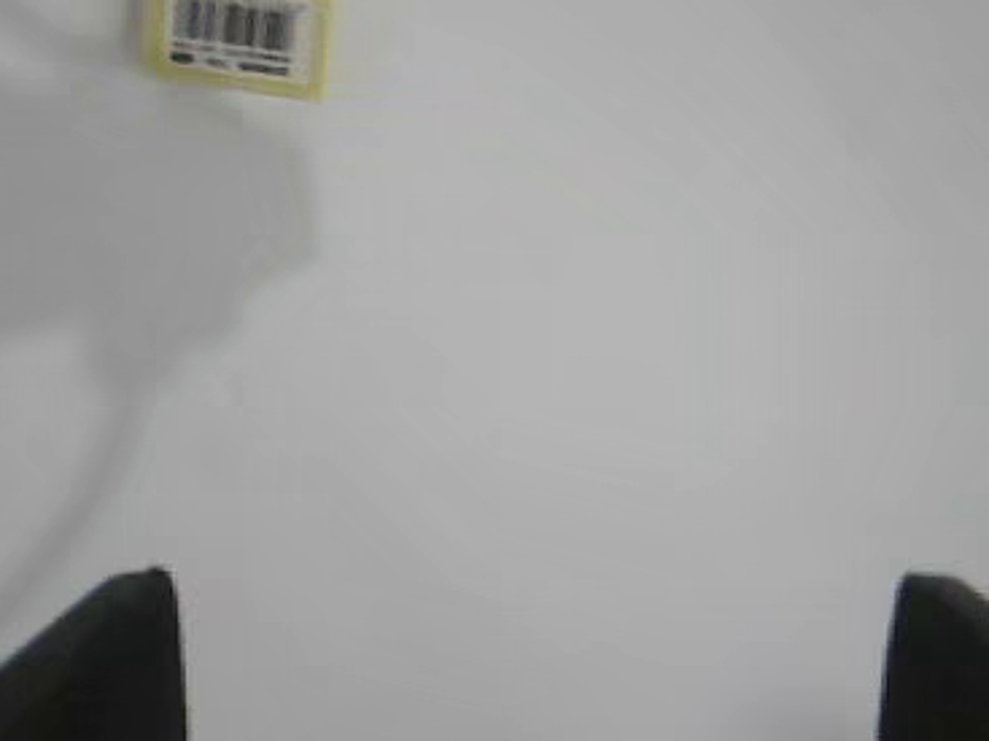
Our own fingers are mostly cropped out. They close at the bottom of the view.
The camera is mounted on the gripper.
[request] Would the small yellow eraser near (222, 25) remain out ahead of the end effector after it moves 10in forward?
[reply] nope
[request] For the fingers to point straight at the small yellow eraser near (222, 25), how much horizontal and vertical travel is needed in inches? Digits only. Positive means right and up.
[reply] -2.1, 1.5
